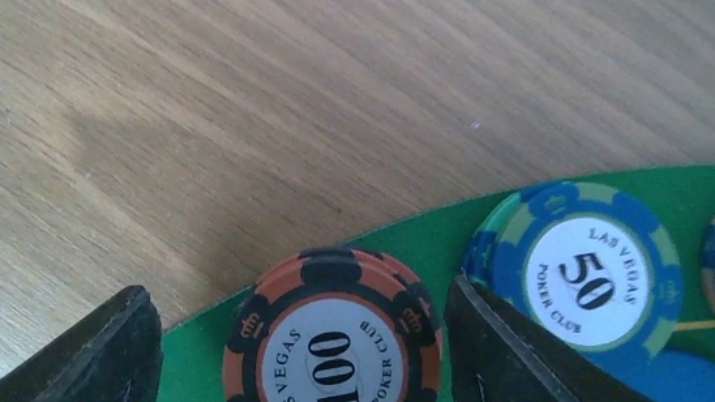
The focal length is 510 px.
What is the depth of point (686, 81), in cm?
12.2
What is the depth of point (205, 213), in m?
0.113
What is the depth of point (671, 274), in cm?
10.3
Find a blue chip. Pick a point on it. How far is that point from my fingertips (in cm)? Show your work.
Where the fingertips would meet: pixel (303, 312), depth ≈ 9.6 cm
Blue chip: pixel (583, 257), depth ≈ 10.4 cm
Ahead = object depth − fingertip depth = 10.4 − 9.6 = 0.8 cm
Right of the fingertips ≈ 5.7 cm
Down from the fingertips ≈ -0.8 cm
Total distance = √(ahead² + right² + down²) = √(0.8² + 5.7² + (-0.8)²) = 5.8 cm
